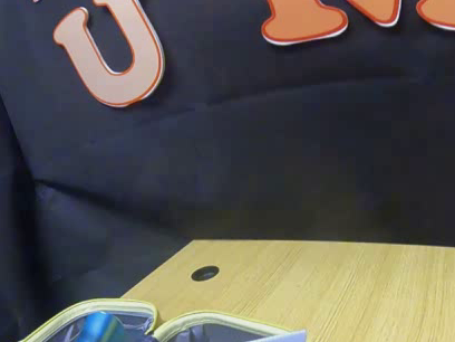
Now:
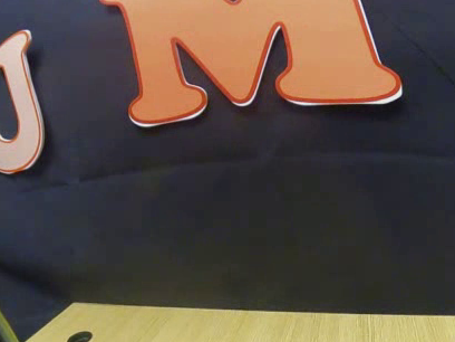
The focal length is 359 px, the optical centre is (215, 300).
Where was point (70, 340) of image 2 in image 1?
[195, 275]
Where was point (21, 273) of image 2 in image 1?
[136, 211]
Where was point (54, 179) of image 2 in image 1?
[177, 106]
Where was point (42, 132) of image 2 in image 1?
[162, 59]
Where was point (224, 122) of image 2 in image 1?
[366, 43]
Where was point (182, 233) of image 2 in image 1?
[326, 157]
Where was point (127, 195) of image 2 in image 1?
[264, 117]
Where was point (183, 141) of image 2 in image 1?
[323, 60]
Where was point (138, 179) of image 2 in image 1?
[277, 99]
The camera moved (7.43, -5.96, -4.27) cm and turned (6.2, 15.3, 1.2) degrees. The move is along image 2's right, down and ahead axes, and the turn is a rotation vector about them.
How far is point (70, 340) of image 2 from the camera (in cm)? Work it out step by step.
Same point in image 1: (195, 275)
Lens distortion: too large to triangulate
Estimated depth ≈ 63.2 cm
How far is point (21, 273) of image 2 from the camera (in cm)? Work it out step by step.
Same point in image 1: (136, 211)
Lens distortion: too large to triangulate
Estimated depth ≈ 72.5 cm
